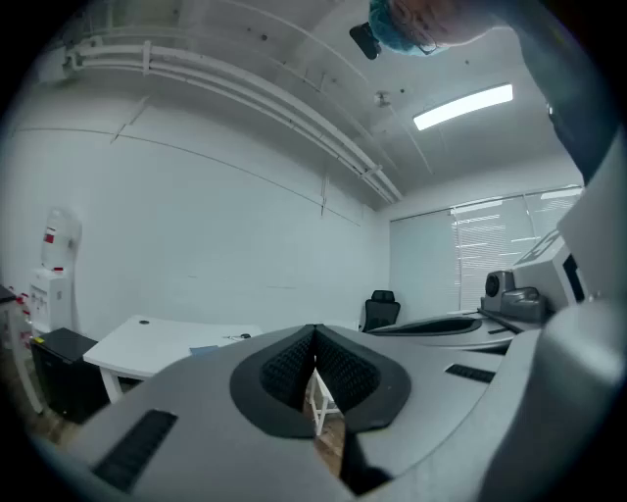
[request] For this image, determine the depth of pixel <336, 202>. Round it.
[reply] 2.1 m.
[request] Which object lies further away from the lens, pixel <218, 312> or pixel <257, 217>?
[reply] It would be pixel <257, 217>.
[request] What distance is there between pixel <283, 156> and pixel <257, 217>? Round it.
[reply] About 0.9 m.
